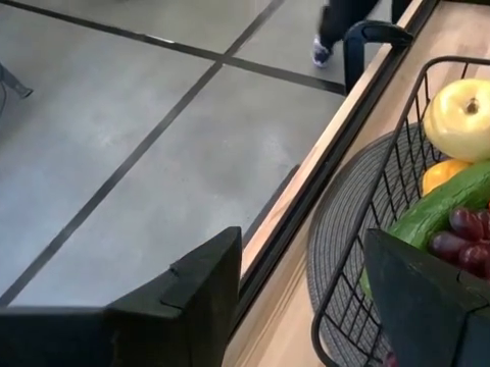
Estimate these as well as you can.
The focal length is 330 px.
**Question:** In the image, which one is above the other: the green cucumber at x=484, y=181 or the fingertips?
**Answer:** The green cucumber at x=484, y=181

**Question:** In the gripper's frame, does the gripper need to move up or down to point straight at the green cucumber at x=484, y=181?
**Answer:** Down

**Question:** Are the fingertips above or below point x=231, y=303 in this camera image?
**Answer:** Above

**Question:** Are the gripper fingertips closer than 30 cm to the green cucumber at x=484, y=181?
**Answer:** Yes

